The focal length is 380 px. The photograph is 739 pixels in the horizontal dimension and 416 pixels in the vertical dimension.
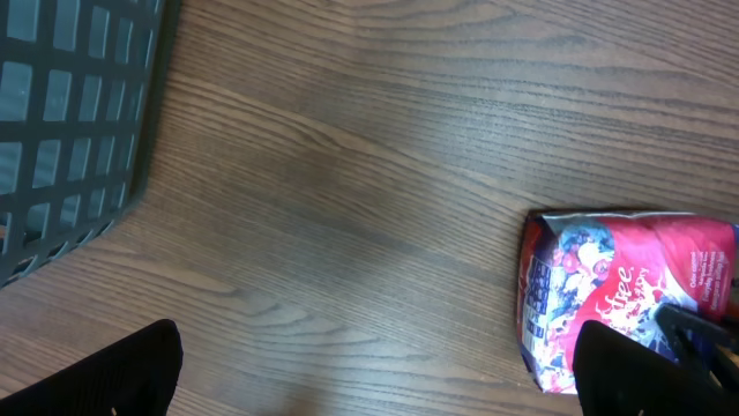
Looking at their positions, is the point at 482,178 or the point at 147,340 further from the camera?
the point at 482,178

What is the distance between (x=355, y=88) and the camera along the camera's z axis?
0.29m

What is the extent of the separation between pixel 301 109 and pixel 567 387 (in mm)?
291

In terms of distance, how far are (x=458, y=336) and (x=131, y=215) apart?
1.013 ft

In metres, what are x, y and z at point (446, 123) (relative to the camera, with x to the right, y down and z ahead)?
(0.059, -0.067, 0.293)

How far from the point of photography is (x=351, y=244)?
1.047 feet

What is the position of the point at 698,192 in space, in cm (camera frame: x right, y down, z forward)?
(25.5, -1.3, 28.9)

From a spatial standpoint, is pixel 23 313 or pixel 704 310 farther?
pixel 23 313

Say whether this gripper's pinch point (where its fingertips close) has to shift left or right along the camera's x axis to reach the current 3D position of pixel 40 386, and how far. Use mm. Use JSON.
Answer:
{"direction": "left", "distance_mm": 55}

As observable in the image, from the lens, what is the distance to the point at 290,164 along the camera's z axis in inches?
12.18

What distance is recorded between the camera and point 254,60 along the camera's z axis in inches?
11.61

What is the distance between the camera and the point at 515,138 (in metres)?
0.29

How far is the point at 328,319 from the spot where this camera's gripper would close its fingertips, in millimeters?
251

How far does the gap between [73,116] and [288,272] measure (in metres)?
0.19

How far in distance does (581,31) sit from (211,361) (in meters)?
0.42

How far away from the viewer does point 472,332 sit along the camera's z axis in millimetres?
326

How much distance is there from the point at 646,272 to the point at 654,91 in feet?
0.45

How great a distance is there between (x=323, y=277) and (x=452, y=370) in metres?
0.14

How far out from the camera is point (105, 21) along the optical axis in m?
0.20

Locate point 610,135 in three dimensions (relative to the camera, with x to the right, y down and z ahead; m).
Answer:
(0.184, -0.057, 0.286)

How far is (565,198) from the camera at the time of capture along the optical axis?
11.72 inches

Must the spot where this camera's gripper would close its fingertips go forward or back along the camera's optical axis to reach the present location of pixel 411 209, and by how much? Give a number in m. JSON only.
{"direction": "forward", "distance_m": 0.214}

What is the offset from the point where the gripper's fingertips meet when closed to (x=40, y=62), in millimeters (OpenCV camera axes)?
(-152, -102, 77)

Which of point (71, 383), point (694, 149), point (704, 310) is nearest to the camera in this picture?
point (71, 383)

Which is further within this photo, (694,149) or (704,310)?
(694,149)

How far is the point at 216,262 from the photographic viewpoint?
33.3 centimetres

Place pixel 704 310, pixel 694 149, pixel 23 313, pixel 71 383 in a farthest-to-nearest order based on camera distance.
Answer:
pixel 23 313 > pixel 694 149 > pixel 704 310 > pixel 71 383
